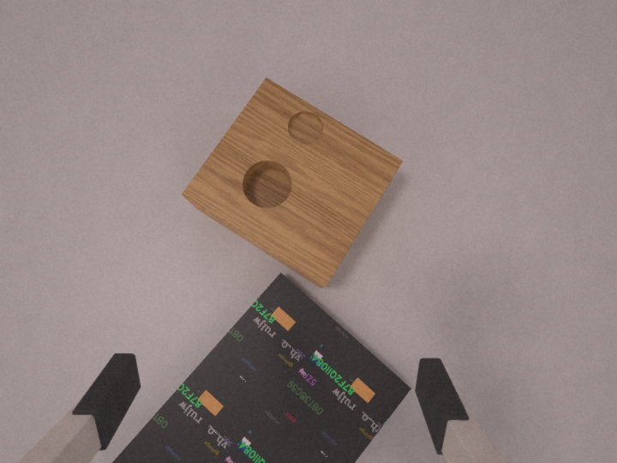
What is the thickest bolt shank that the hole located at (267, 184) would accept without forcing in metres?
0.038 m.
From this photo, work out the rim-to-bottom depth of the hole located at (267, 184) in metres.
0.021 m.
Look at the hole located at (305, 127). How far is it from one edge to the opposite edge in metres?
0.028 m.
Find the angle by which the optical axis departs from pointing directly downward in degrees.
10 deg.
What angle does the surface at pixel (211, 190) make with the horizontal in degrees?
0 deg.
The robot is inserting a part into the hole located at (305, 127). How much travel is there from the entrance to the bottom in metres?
0.005 m.
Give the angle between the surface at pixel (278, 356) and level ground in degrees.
0 deg.
